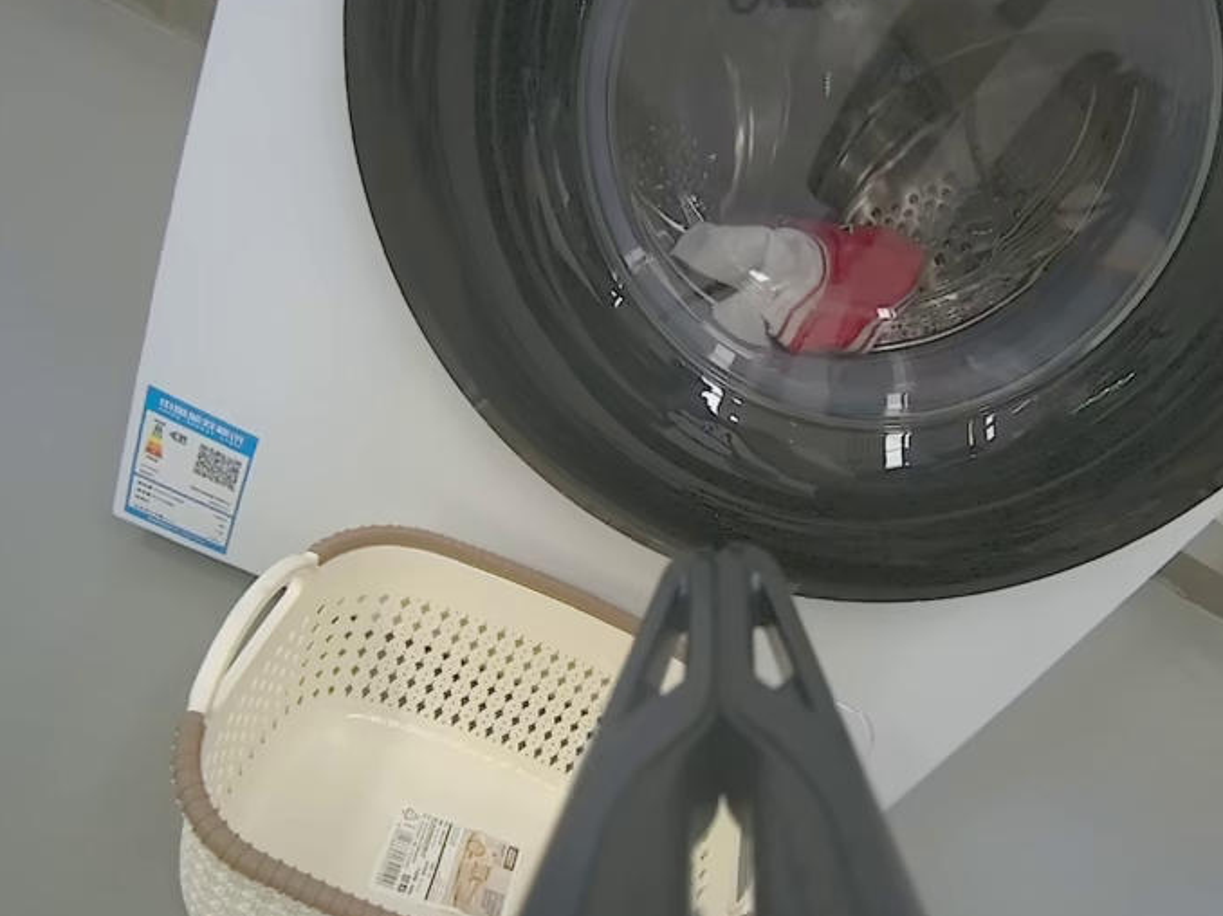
To push the cream basket at pixel (x=397, y=696) off the farther of the photo's left and right edges, which side of it do I poke, right or left? Return JSON.
=> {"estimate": "left"}
Sorting the image centre and the cream basket at pixel (x=397, y=696) by x ascending, which comes first, the object or the centre? Return JSON.
=> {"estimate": "the object"}
Pulling the washing machine at pixel (x=846, y=164) to centre it in the picture: is the trailing edge its right or left side? Return JSON.
=> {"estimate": "right"}
